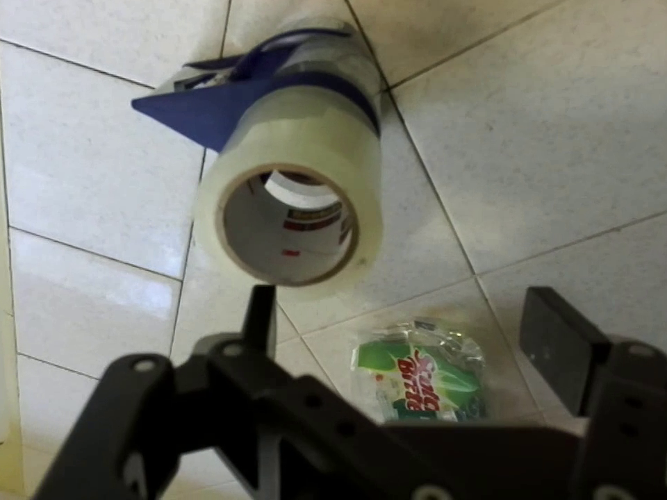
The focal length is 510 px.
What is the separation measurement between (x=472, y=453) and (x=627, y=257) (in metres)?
0.206

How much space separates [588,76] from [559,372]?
135mm

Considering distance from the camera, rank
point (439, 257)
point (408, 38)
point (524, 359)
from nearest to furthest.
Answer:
1. point (408, 38)
2. point (439, 257)
3. point (524, 359)

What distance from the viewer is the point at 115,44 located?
23.2 centimetres

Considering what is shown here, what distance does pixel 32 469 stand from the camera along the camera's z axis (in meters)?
0.427

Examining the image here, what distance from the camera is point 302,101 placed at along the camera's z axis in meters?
0.166

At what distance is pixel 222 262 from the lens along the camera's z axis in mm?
168

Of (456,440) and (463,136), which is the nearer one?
(456,440)

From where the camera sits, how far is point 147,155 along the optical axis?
0.261 meters

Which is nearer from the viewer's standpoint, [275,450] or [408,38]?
[275,450]

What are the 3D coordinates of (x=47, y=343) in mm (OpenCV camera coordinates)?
(-199, 65, 344)

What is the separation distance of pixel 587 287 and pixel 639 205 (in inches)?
1.89

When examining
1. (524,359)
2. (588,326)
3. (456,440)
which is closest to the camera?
(456,440)

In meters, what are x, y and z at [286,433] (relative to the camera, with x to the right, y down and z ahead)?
(-0.008, 0.032, 0.088)

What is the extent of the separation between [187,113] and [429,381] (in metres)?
0.186

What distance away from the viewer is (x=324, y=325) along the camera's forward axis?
30.1 cm

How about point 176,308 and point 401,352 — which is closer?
point 401,352

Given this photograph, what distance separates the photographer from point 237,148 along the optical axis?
5.93 inches

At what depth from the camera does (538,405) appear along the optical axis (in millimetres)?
316

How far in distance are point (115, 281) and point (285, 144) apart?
20.9 centimetres

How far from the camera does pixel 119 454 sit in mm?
83

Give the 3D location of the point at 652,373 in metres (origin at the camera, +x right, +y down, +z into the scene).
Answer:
(0.068, 0.026, 0.113)

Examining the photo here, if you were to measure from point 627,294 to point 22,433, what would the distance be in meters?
0.445
